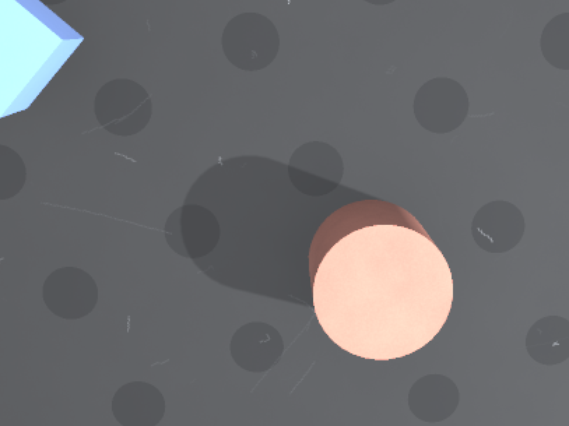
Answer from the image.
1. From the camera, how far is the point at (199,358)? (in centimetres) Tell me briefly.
The range from the camera to the point at (199,358) is 39.9 cm.
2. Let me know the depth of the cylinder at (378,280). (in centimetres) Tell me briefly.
The cylinder at (378,280) sits 34.1 cm from the camera.
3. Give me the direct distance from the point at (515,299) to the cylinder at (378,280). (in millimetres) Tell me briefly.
The cylinder at (378,280) lies at a distance from the point at (515,299) of about 87 mm.
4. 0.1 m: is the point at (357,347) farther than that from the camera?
Yes
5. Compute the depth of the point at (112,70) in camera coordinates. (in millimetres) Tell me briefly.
The range from the camera to the point at (112,70) is 372 mm.
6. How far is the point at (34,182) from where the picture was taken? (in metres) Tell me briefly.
The point at (34,182) is at a depth of 0.382 m.
